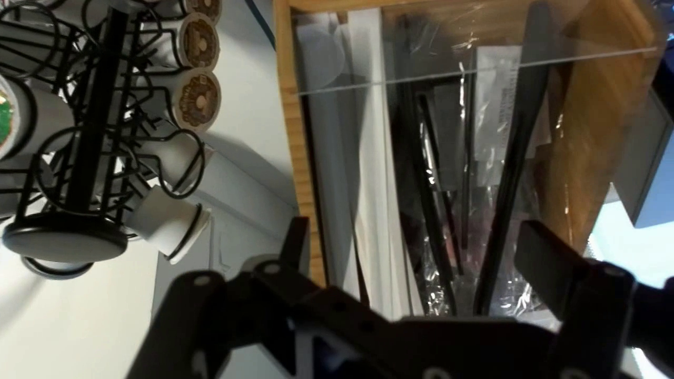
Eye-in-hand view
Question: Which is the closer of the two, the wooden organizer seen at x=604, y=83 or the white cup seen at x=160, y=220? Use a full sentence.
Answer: Comparing the wooden organizer seen at x=604, y=83 with the white cup seen at x=160, y=220, the nearer to the camera is the wooden organizer.

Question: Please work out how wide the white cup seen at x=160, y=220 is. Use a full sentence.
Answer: The physical width of the white cup seen at x=160, y=220 comes out to 0.045 m.

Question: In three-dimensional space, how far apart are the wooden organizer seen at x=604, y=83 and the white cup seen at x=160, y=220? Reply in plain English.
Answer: Straight-line distance, the wooden organizer seen at x=604, y=83 to the white cup seen at x=160, y=220: 0.281 m.

